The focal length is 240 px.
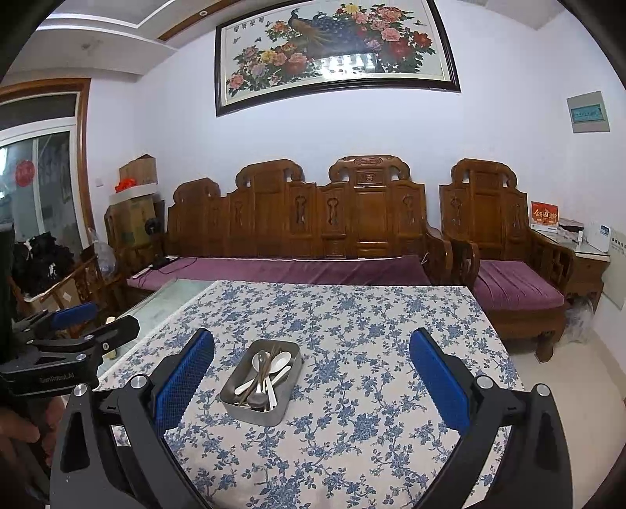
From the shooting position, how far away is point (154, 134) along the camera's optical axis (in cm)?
174.9

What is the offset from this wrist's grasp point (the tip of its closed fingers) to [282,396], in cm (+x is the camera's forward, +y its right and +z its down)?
(27.8, -5.7, 21.6)

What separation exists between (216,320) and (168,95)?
7.315 feet

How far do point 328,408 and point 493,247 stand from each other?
1.47 meters

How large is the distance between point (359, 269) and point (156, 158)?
2.14 meters

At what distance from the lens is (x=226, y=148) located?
163.4 centimetres

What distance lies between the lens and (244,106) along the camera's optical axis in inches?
58.17

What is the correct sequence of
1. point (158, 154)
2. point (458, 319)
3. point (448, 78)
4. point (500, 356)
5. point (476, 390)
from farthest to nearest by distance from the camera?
point (158, 154) > point (448, 78) > point (458, 319) > point (500, 356) > point (476, 390)

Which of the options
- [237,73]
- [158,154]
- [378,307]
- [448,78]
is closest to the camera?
[378,307]

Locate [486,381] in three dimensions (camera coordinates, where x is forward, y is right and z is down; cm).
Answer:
(6.5, 6.5, 4.4)

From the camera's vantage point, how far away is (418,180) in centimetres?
136.9

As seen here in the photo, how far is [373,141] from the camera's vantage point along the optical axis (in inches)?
53.78

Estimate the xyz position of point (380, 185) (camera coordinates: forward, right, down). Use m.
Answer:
(1.419, 0.430, -0.498)

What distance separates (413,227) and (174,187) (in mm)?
2011

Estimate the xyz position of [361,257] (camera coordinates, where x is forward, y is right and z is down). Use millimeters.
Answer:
(1499, 315, -40)

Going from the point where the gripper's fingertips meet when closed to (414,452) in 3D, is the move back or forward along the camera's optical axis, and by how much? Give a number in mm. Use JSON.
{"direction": "forward", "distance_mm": 156}

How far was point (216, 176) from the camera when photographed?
1.74 meters

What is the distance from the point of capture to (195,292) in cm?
95.5

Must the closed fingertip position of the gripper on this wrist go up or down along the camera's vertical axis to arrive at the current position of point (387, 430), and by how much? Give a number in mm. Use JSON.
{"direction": "down", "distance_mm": 263}

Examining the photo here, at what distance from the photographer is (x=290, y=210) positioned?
1.60 meters

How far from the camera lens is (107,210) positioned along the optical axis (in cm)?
154.4

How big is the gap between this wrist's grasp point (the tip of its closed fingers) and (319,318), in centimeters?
60.3

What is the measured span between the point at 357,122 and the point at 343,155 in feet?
0.80

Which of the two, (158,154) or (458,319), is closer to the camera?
(458,319)

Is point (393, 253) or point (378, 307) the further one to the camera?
point (393, 253)

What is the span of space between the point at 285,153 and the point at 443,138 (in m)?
1.08

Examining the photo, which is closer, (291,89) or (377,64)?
(377,64)
